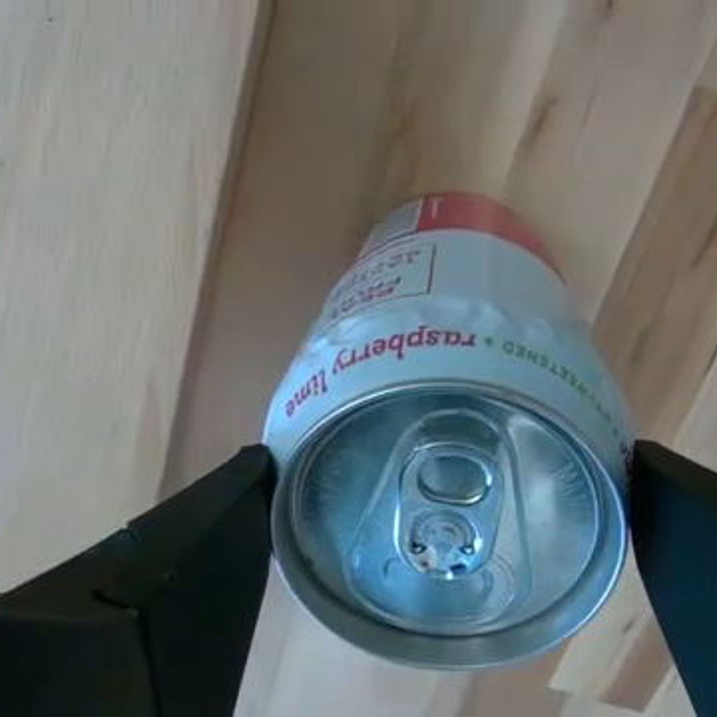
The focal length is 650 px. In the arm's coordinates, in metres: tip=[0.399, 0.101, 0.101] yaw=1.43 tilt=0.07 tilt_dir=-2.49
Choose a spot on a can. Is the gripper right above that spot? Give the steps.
Can: at (447, 435)
Where the gripper would land: (450, 477)
Error right in the picture ≈ -0.001 m
Error up in the picture ≈ 0.012 m
Picture right, in the arm's axes = (cos(yaw), sin(yaw)) = (cos(1.43), sin(1.43)) = (0.140, 0.990)
Picture up, in the arm's axes = (-sin(yaw), cos(yaw)) = (-0.990, 0.140)
Move = error right × picture right + error up × picture up = -0.001 × (0.140, 0.990) + 0.012 × (-0.990, 0.140) = (-0.012, 0.001) m
New position = tip + move = (0.399, 0.101) + (-0.012, 0.001) = (0.387, 0.102) m
Distance to move = √((-0.012)² + 0.001²) = 0.012 m
Lined up (within 0.02 m)? 0.012 < 0.02, so yes
